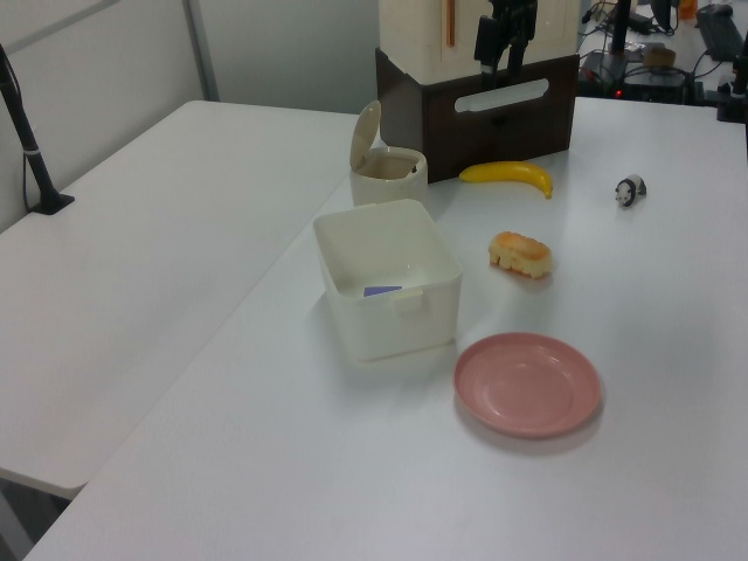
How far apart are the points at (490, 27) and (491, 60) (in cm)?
4.4
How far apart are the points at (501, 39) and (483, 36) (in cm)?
4.5
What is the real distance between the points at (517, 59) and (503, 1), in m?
0.130
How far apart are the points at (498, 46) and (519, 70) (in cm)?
10.4
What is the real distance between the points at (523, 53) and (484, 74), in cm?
10.2
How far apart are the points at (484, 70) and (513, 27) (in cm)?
7.1
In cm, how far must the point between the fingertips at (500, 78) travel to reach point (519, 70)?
4.5
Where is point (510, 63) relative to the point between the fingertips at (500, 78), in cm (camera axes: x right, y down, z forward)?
1.9, -3.1, 2.6
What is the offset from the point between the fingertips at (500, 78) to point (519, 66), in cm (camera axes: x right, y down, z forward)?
3.3, -2.5, 1.9
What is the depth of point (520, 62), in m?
1.105
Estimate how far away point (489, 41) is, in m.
0.995
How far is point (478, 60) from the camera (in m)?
1.015
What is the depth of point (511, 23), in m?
1.018
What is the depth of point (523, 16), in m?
1.037
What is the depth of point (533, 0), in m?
0.998
